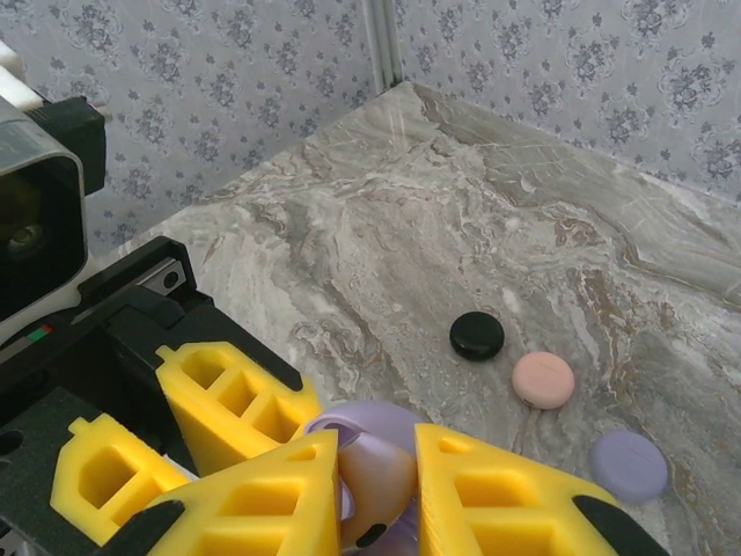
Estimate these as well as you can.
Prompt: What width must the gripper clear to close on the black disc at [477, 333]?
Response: Probably around 4.8 centimeters.

